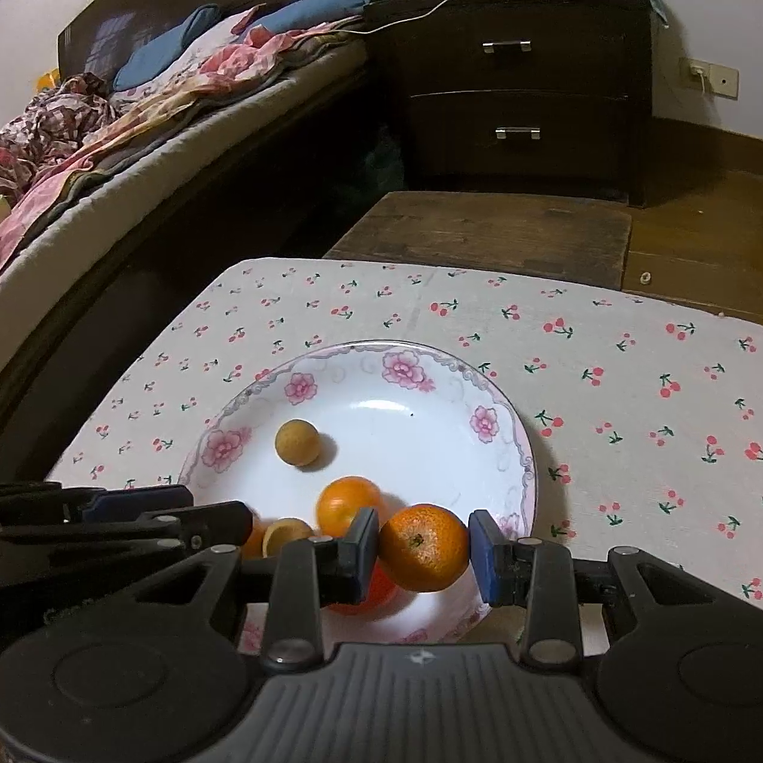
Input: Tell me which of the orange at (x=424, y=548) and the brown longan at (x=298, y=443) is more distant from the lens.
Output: the brown longan
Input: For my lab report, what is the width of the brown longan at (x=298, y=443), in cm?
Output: 2.7 cm
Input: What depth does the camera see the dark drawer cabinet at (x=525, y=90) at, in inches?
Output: 27.3 in
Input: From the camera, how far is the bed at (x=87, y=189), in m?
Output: 0.320 m
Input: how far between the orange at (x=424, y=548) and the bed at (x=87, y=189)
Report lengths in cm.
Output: 48.0 cm
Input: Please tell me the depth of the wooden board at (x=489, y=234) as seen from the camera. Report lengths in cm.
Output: 38.3 cm
